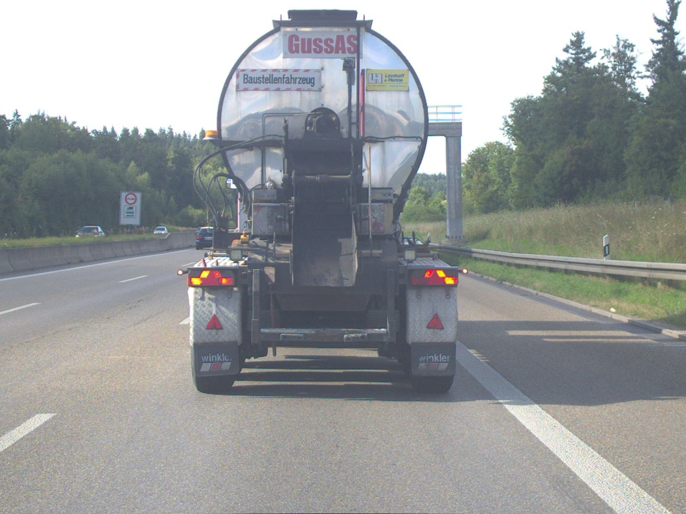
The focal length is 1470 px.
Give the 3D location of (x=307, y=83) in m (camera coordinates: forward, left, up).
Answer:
(13.66, 0.33, 1.61)

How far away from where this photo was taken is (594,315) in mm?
26419

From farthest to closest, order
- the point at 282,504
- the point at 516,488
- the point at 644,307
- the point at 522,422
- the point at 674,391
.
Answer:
the point at 644,307 → the point at 674,391 → the point at 522,422 → the point at 516,488 → the point at 282,504

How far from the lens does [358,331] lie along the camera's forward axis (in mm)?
13455

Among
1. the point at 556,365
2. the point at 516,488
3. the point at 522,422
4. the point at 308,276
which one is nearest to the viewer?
the point at 516,488

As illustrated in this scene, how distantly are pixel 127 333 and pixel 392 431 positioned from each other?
10484 millimetres

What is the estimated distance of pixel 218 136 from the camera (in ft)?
44.2

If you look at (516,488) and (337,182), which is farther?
(337,182)

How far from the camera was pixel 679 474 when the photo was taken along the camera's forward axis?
366 inches

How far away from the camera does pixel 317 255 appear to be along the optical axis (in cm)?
1316

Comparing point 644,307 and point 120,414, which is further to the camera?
point 644,307

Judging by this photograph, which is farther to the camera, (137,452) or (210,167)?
(210,167)

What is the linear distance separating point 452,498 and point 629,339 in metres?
12.6

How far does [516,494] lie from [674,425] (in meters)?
3.44

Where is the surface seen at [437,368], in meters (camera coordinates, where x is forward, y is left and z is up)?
(12.99, -0.84, -0.98)

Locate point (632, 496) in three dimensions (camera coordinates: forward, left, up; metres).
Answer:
(8.51, -1.67, -1.37)

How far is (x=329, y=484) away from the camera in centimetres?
877

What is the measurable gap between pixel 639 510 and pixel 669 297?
1885cm

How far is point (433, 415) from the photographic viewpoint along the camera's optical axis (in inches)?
481

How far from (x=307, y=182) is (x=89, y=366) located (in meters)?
4.17

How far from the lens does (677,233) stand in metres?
42.4

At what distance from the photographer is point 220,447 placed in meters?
10.2

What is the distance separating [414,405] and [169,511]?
511 cm
